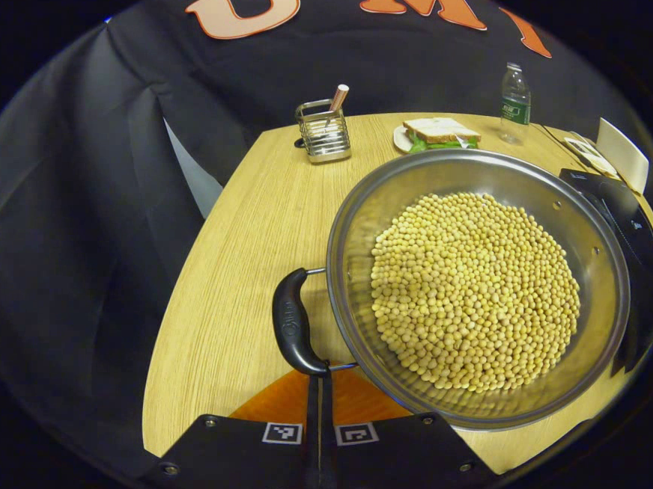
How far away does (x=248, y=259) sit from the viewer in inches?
9.79

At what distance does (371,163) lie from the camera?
356 mm

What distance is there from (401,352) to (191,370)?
0.587 ft

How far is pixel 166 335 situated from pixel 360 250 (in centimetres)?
21.5

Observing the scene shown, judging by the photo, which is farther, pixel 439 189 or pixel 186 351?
pixel 439 189

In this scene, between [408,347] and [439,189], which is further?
[439,189]

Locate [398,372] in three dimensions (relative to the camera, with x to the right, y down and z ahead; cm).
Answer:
(4.8, 9.4, 13.1)

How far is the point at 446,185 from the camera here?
0.756 feet

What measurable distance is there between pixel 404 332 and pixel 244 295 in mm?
149

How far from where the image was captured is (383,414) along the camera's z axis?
0.075m

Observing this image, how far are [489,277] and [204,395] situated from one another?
10.63 inches

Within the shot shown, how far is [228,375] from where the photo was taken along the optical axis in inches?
6.27

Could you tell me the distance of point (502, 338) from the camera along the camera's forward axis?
131 millimetres

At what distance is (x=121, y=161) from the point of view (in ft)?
1.218

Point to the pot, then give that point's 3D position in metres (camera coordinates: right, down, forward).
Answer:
[478, 283], at (0.128, 0.036, 0.169)

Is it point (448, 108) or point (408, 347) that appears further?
point (448, 108)

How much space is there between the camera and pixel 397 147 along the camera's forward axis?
1.266 ft

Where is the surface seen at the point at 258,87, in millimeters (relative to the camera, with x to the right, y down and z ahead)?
(-181, -505, 515)
